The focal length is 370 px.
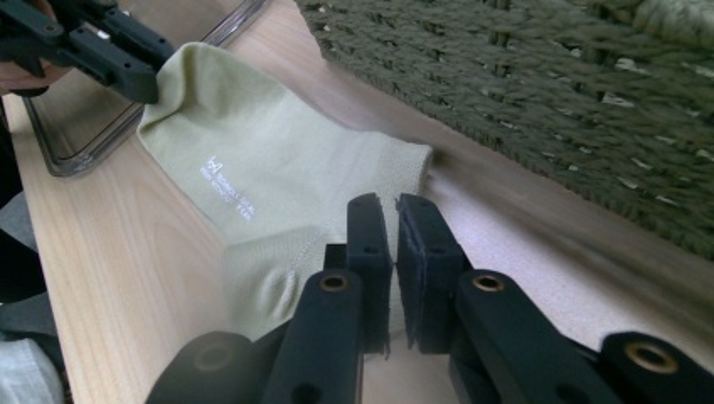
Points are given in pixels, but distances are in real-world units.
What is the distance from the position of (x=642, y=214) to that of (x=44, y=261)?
11.49 inches

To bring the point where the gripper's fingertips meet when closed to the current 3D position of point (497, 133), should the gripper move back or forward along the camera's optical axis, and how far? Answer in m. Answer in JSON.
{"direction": "forward", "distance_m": 0.022}

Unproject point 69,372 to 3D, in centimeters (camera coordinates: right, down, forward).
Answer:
(-13.4, 8.0, 17.0)

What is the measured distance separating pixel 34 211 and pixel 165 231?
0.126 m

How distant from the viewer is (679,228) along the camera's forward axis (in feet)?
0.342

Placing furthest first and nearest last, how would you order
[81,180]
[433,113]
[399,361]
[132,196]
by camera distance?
[81,180], [132,196], [433,113], [399,361]

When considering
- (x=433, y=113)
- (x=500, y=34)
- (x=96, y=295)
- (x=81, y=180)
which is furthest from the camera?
(x=81, y=180)

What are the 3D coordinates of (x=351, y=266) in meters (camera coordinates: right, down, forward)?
(-0.001, 0.013, 0.074)

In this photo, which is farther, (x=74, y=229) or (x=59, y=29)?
(x=74, y=229)

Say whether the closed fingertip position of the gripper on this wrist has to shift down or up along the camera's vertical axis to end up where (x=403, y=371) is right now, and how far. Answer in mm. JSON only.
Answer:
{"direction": "down", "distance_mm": 48}

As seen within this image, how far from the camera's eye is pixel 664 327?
0.103m

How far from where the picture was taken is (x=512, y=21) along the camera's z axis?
0.310ft

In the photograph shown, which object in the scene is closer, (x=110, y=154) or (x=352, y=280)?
(x=352, y=280)

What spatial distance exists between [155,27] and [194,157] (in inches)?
7.48

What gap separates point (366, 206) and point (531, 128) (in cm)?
6.8

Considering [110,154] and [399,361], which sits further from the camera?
[110,154]

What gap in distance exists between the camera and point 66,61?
6.99 inches

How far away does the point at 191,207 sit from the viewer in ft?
0.630

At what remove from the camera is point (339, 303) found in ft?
0.198

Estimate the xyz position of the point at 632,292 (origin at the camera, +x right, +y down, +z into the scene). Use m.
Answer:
(0.084, 0.027, 0.109)

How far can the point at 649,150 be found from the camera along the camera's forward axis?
0.092 metres

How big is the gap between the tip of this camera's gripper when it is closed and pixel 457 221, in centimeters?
4.0

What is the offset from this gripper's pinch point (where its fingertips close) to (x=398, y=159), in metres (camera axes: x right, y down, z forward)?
(0.006, -0.023, 0.017)

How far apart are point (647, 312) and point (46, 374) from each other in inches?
13.67

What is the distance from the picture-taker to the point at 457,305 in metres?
0.068

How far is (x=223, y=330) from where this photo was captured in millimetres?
148

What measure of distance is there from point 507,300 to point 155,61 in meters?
0.207
